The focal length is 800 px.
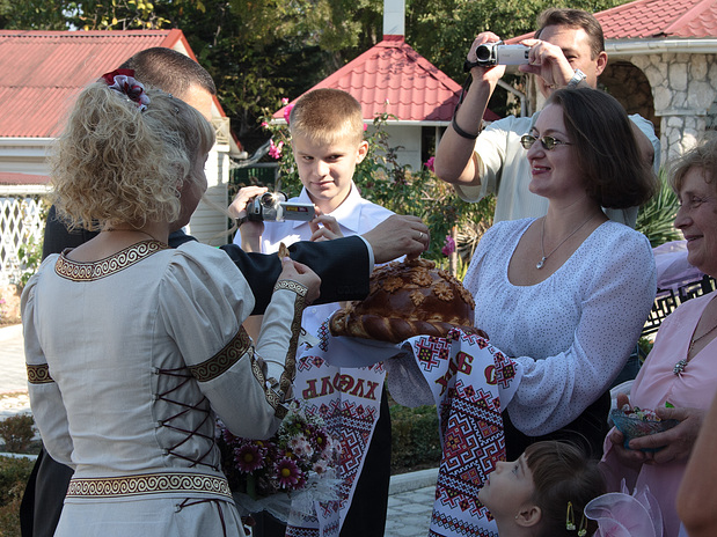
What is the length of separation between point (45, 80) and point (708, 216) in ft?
59.3

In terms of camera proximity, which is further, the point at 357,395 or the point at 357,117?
the point at 357,117

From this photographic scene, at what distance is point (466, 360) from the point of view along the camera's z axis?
2.31m

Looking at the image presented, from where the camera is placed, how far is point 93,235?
2349 millimetres

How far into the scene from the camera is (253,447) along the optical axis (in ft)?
6.88

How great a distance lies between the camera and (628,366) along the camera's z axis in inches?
118

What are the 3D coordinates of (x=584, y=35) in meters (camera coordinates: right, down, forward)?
(0.96, -0.99, 3.41)

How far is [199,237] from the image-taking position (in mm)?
18373

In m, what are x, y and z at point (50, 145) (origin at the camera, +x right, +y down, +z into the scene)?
(-0.76, -0.30, 1.99)

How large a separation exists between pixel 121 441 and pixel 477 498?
106 centimetres

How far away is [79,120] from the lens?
6.06 ft

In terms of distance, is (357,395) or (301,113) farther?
(301,113)

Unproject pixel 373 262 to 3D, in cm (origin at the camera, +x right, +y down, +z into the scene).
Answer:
(5, -2, 249)

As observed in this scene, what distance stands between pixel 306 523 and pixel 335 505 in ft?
0.43

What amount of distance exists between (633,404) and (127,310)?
160cm

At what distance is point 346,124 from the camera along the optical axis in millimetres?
3510

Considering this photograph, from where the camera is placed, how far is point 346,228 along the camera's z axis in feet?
11.2

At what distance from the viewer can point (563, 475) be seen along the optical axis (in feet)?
7.59

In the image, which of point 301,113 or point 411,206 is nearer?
point 301,113

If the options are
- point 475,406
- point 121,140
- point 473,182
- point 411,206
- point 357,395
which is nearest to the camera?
point 121,140

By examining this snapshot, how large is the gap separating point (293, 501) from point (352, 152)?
5.68 feet

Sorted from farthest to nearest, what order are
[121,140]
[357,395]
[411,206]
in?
[411,206]
[357,395]
[121,140]

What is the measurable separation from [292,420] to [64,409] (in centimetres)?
61
